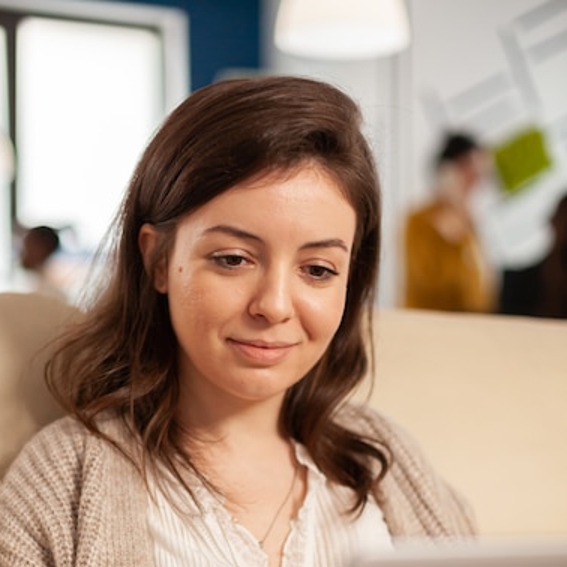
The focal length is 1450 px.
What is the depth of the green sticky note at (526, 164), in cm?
716.0
